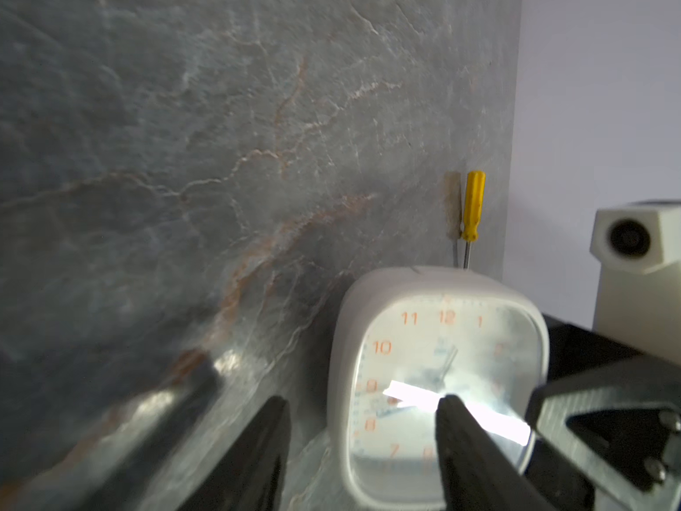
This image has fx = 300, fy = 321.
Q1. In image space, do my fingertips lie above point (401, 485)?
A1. yes

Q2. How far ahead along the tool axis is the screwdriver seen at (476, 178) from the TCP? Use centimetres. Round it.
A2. 23 centimetres

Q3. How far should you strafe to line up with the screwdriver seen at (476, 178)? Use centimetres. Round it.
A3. right: 12 centimetres

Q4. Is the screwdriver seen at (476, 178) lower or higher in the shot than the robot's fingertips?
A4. higher

